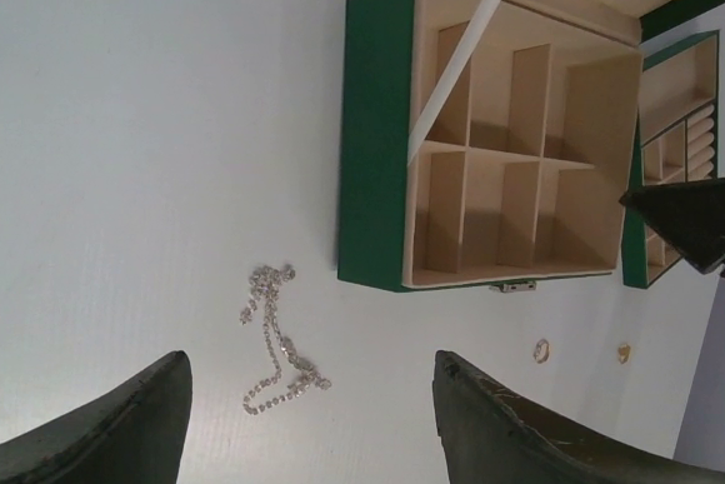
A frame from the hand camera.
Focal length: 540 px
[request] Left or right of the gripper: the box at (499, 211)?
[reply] right
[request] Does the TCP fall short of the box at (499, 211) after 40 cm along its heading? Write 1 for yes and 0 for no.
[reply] 0
